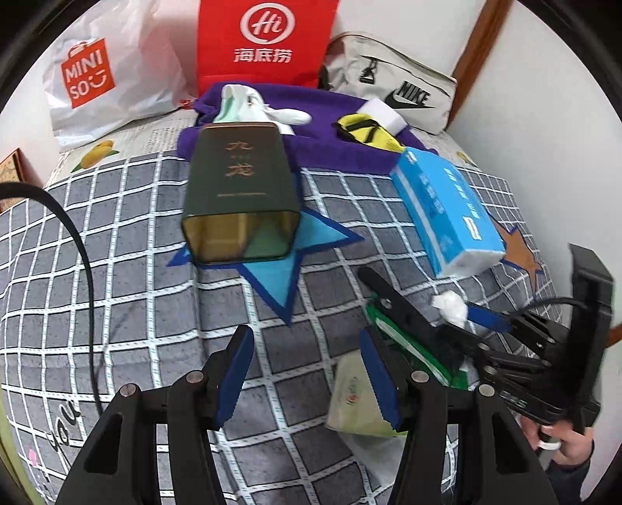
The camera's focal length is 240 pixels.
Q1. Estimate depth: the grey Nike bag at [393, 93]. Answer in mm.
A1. 359 mm

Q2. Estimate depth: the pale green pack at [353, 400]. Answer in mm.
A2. 123 mm

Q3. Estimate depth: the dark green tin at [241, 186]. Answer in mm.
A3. 146 mm

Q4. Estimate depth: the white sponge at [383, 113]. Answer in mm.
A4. 321 mm

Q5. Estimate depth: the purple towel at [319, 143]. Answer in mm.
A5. 234 mm

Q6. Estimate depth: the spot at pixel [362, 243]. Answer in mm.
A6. 221 mm

